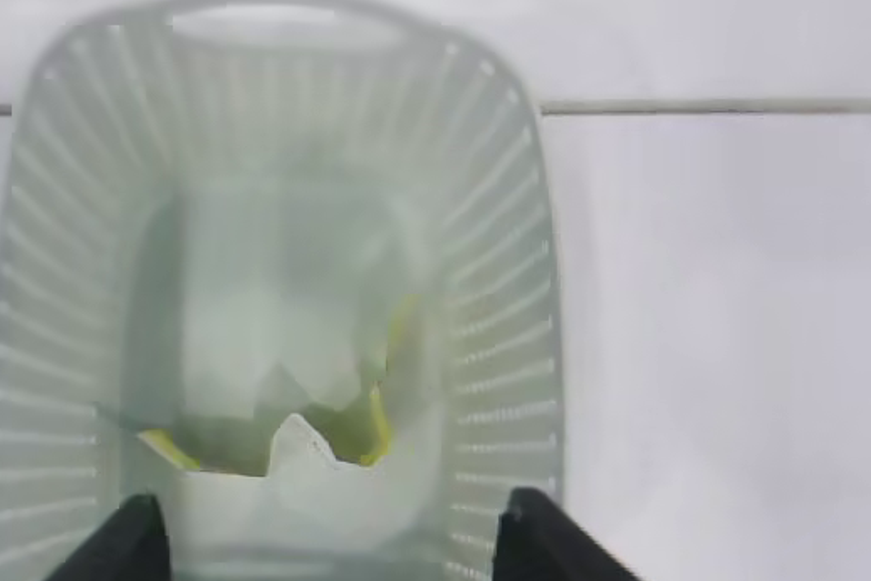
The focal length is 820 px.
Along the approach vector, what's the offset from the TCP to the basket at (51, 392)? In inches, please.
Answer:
5.3 inches
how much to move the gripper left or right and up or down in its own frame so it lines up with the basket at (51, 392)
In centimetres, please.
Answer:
8.5 centimetres to the left; 4.9 centimetres down
